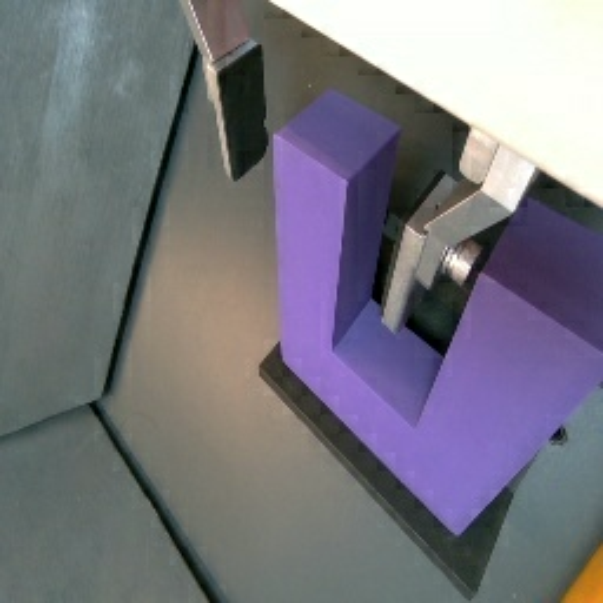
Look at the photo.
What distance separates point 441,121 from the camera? The depth is 0.179 metres.
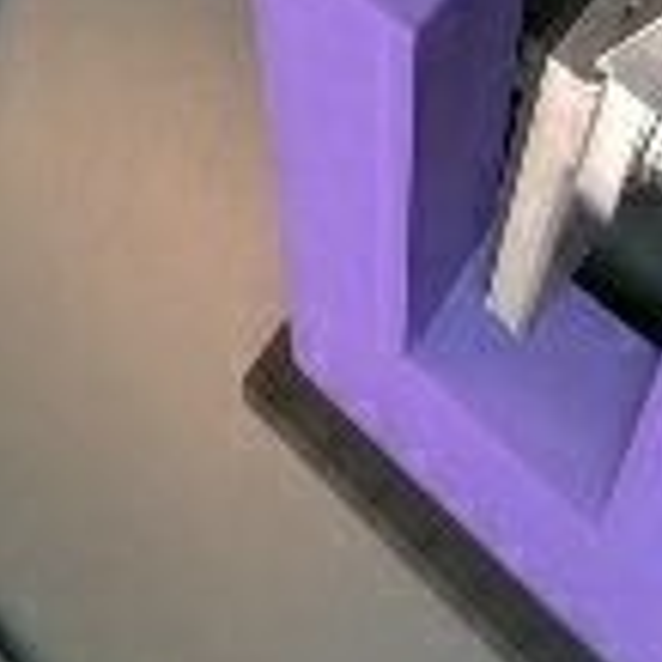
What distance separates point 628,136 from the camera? The depth is 0.111 metres.
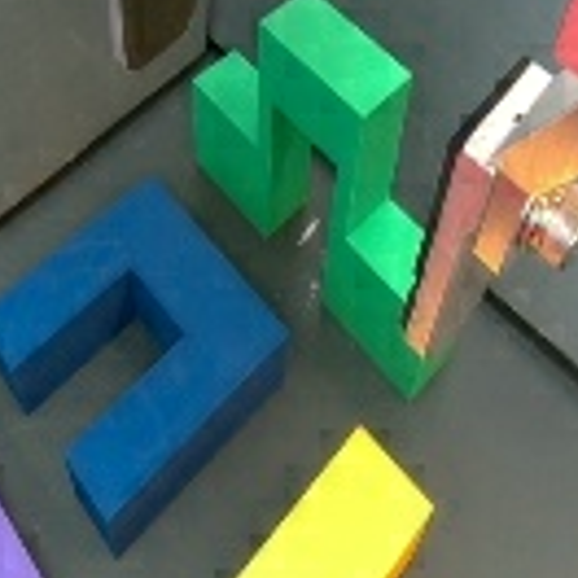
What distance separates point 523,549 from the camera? The depth is 0.298 metres.
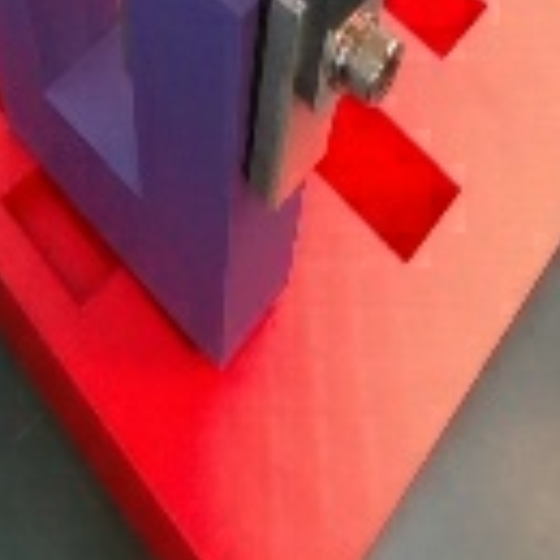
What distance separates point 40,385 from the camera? The depth is 0.228 metres.
